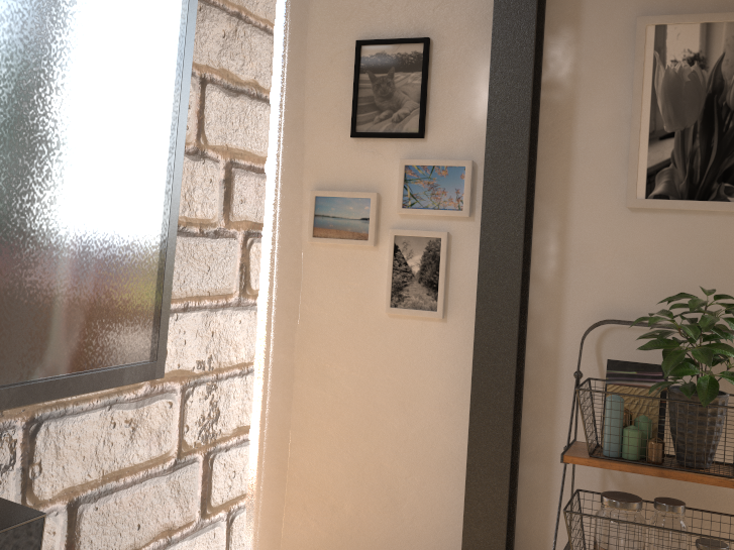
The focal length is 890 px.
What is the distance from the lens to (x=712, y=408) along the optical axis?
236cm

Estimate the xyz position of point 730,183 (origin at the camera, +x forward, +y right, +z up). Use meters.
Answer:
(2.62, 1.04, 0.27)

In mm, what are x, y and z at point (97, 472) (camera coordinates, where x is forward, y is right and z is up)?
(713, -216, -158)

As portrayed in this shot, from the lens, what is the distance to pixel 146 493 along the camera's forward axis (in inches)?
30.6

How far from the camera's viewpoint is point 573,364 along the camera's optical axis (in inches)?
111

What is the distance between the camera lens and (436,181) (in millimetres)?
2940

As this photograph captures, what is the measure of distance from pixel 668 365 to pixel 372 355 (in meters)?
1.06

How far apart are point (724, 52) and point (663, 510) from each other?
4.26 ft

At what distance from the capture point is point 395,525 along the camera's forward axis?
119 inches

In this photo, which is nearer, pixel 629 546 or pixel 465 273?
pixel 629 546

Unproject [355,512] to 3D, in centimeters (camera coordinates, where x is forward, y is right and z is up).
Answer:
(308, -4, -80)

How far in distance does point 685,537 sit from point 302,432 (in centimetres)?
131

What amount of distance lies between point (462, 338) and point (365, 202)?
1.84 ft

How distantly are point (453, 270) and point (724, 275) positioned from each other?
805mm

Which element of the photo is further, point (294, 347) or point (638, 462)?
point (294, 347)

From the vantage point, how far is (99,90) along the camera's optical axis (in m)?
0.57

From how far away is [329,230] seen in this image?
3081 millimetres

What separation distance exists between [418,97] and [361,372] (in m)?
0.95

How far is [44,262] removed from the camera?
21.1 inches

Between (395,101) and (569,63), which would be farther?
(395,101)

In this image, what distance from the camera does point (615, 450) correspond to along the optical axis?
245 cm

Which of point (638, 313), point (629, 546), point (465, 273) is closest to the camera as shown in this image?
point (629, 546)

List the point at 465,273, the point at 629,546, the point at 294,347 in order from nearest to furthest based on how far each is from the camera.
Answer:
1. the point at 629,546
2. the point at 465,273
3. the point at 294,347
